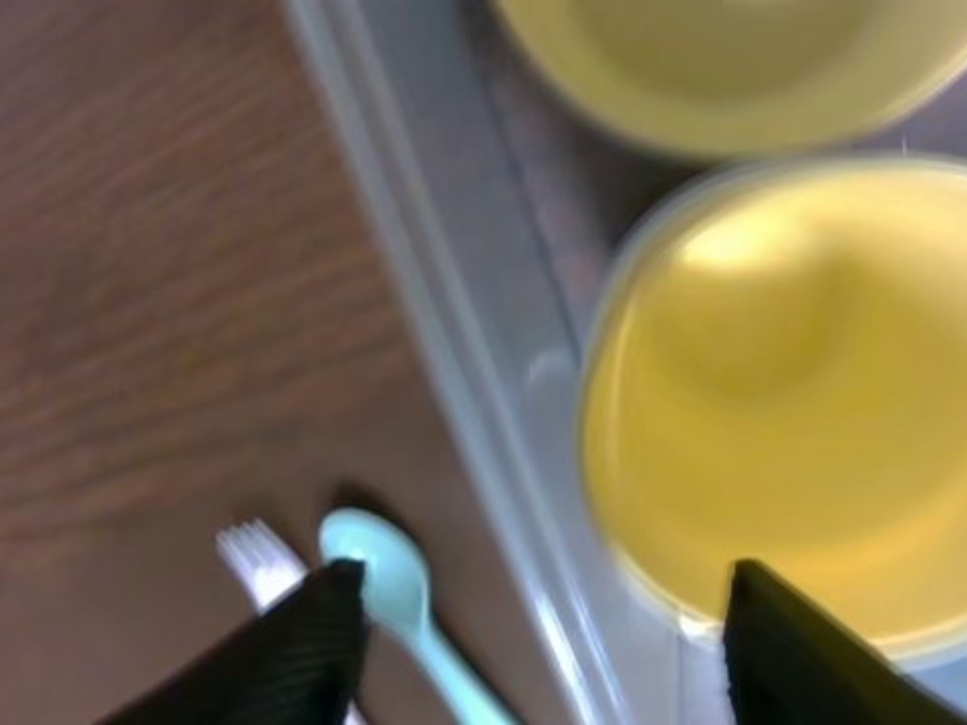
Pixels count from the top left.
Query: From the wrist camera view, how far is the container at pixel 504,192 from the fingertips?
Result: It's 14.5 centimetres.
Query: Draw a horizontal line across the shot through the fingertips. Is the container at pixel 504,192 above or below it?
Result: The container at pixel 504,192 appears above the fingertips in the shot.
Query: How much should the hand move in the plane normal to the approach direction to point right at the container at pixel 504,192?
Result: It's 0.9 centimetres left and 2.9 centimetres up.
